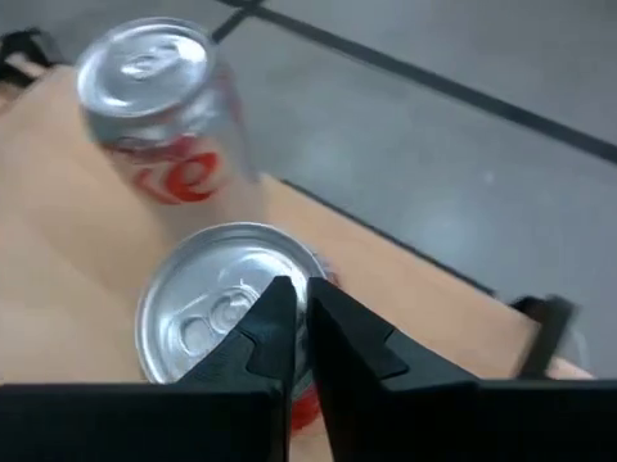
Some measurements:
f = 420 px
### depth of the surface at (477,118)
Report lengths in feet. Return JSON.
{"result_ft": 5.0}

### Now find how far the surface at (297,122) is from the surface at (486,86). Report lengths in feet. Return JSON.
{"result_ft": 2.3}

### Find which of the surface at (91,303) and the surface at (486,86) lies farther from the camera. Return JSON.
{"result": "surface at (486,86)"}

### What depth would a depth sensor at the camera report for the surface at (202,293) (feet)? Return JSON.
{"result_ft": 0.4}

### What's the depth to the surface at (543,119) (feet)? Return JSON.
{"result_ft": 4.9}

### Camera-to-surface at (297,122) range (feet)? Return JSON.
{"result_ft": 5.1}

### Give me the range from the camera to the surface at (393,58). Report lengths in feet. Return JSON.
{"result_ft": 5.5}

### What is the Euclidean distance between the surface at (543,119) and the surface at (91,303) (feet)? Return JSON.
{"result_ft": 5.3}

